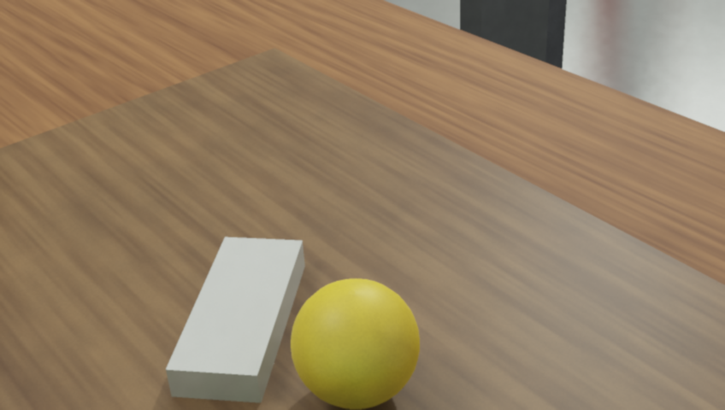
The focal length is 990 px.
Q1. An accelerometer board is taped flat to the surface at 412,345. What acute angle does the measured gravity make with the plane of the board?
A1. 14°

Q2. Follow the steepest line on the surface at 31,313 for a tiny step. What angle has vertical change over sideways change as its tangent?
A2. 0°

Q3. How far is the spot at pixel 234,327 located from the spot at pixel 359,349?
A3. 6 centimetres

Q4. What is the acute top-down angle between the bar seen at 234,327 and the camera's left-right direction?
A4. 82°

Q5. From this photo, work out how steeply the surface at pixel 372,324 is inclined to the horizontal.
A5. 36°

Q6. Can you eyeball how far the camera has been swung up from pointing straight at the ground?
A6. 56°

